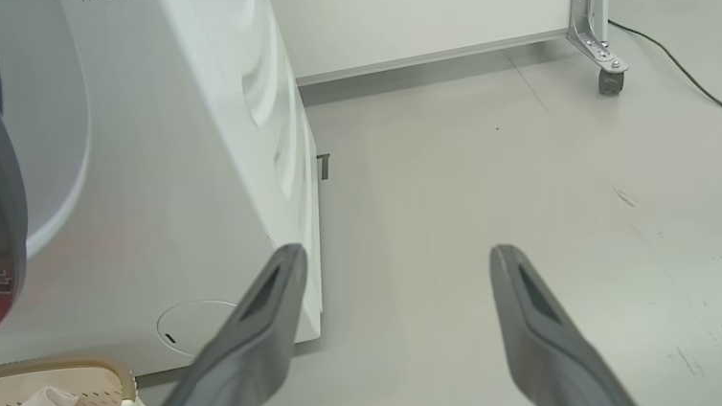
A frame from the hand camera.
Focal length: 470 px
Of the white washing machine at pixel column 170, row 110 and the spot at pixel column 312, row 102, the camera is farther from the spot at pixel column 312, row 102.
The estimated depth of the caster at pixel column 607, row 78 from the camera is 875 mm.
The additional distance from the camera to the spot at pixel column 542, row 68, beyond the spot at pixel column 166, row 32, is 703 mm.
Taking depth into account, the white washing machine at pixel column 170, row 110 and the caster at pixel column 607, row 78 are 808 mm apart.
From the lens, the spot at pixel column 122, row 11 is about 317 mm away.
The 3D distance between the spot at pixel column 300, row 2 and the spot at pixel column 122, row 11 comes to 672 mm.
